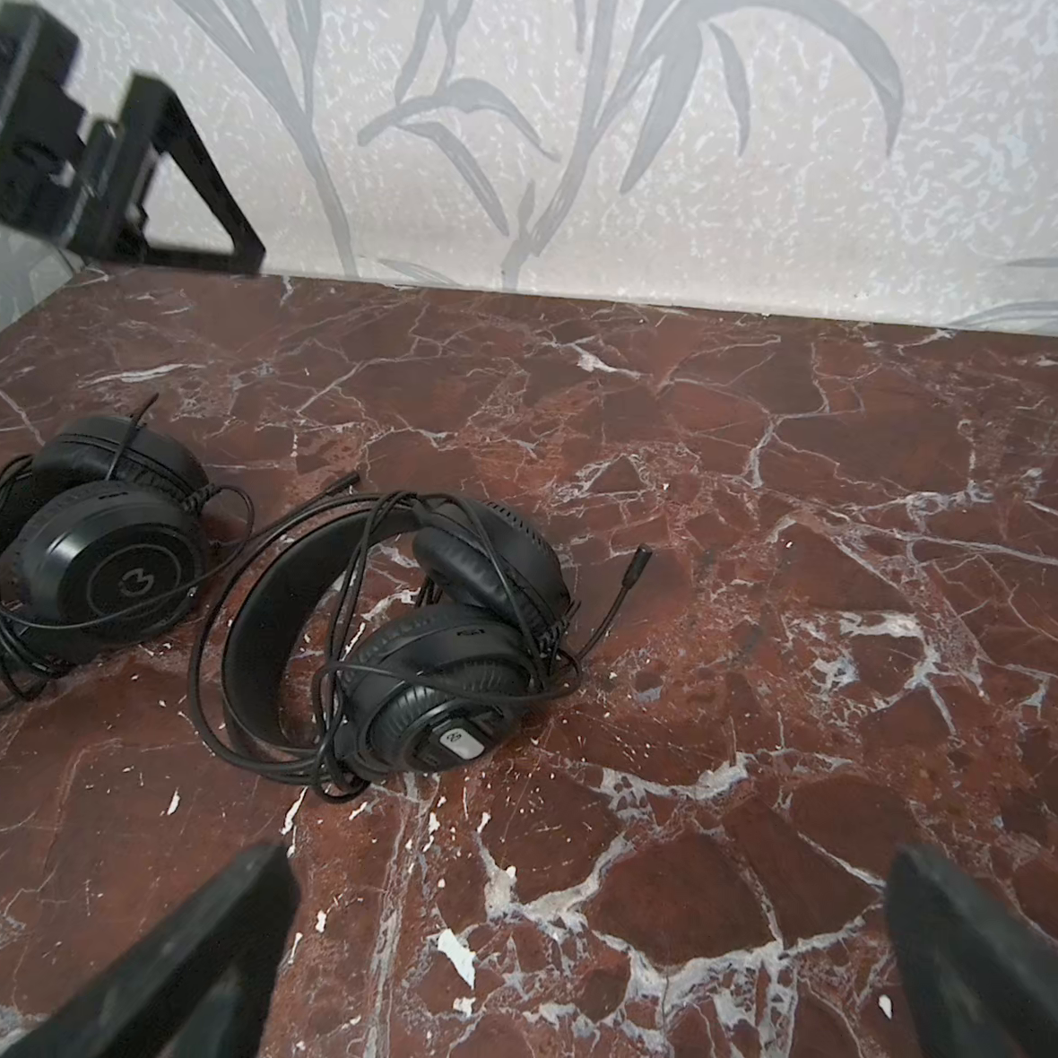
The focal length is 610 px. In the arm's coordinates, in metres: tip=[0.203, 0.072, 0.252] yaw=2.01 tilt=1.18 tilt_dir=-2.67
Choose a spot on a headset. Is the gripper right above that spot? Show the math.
Headset: at (420, 694)
Where the gripper would land: (614, 1014)
Gap right in the picture ≈ -0.086 m
Gap up in the picture ≈ 0.111 m
Picture right, in the arm's axes = (cos(yaw), sin(yaw)) = (cos(2.01), sin(2.01)) = (-0.425, 0.905)
Picture up, in the arm's axes = (-sin(yaw), cos(yaw)) = (-0.905, -0.425)
Move = gap right × picture right + gap up × picture up = -0.086 × (-0.425, 0.905) + 0.111 × (-0.905, -0.425) = (-0.064, -0.125) m
Target = tip + move = (0.203, 0.072) + (-0.064, -0.125) = (0.139, -0.053) m
Distance to move = √((-0.064)² + (-0.125)²) = 0.140 m
Lined up (within 0.02 m)? 0.140 ≥ 0.02, so no
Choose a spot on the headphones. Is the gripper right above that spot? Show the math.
Headphones: at (56, 568)
Where the gripper would land: (614, 1014)
Gap right in the picture ≈ -0.312 m
Gap up in the picture ≈ 0.193 m
Picture right, in the arm's axes = (cos(yaw), sin(yaw)) = (cos(2.01), sin(2.01)) = (-0.425, 0.905)
Picture up, in the arm's axes = (-sin(yaw), cos(yaw)) = (-0.905, -0.425)
Move = gap right × picture right + gap up × picture up = -0.312 × (-0.425, 0.905) + 0.193 × (-0.905, -0.425) = (-0.042, -0.364) m
Target = tip + move = (0.203, 0.072) + (-0.042, -0.364) = (0.161, -0.292) m
Distance to move = √((-0.042)² + (-0.364)²) = 0.366 m
Lined up (within 0.02 m)? 0.366 ≥ 0.02, so no
